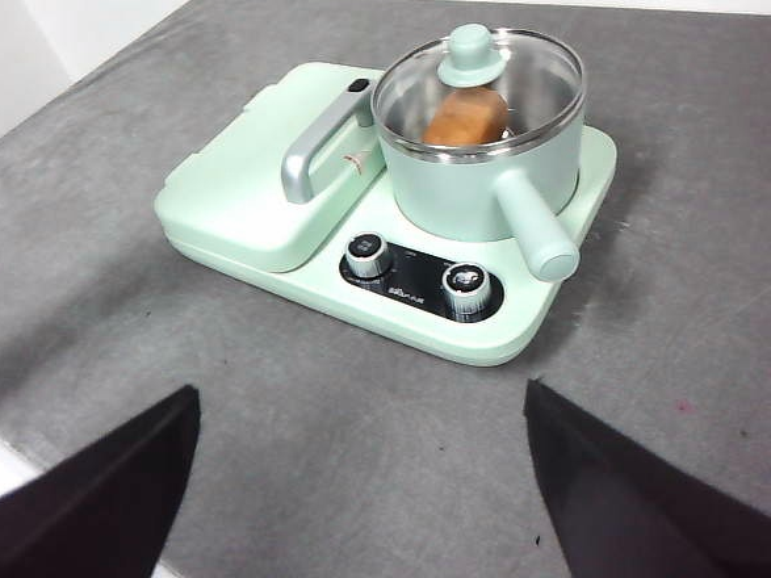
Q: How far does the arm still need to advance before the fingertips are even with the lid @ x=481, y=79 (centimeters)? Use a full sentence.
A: The approach depth from the fingertips to the lid @ x=481, y=79 is about 34 centimeters.
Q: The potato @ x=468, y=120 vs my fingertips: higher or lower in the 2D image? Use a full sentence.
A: In the 2D image, the potato @ x=468, y=120 appears higher than the fingertips.
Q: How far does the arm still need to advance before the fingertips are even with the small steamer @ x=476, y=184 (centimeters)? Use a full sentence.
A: The approach depth from the fingertips to the small steamer @ x=476, y=184 is about 30 centimeters.
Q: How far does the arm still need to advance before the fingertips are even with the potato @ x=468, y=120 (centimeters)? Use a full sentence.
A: The approach depth from the fingertips to the potato @ x=468, y=120 is about 34 centimeters.
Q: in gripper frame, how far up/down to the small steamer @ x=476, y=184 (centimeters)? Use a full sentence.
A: The gripper's vertical error to the small steamer @ x=476, y=184, expressed in its own frame, is 3 centimeters down.
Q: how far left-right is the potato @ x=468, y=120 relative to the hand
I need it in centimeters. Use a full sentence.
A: To line the gripper up with the potato @ x=468, y=120, it needs to move 8 centimeters right.
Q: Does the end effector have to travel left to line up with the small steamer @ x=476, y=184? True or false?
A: False.
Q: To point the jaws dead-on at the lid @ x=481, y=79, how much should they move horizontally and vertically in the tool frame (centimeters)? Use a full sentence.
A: The in-plane displacement from the gripper axis to the lid @ x=481, y=79 amounts to 9 centimeters right and 4 centimeters up.
